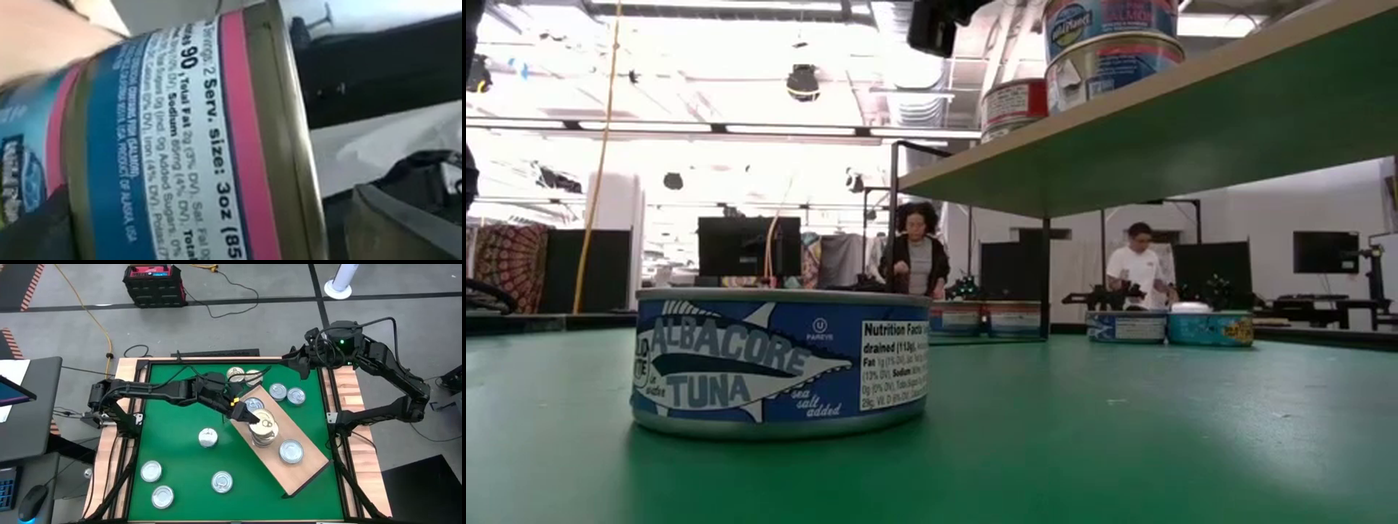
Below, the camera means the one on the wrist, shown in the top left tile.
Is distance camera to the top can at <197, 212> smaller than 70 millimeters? no
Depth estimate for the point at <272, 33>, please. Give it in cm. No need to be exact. 10
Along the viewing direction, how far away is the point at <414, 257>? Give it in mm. 83
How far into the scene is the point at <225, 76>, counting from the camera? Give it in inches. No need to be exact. 4
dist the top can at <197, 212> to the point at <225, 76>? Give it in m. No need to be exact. 0.03
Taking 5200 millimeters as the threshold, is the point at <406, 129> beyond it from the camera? no
